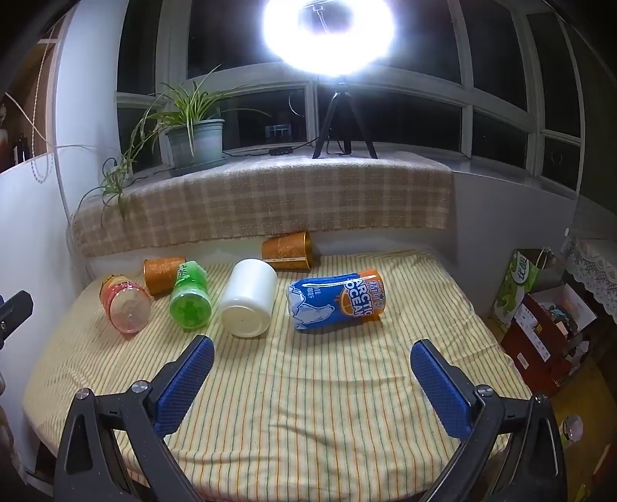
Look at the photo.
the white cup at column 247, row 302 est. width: 2.6 inches
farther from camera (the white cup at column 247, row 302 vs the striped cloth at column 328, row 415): the white cup
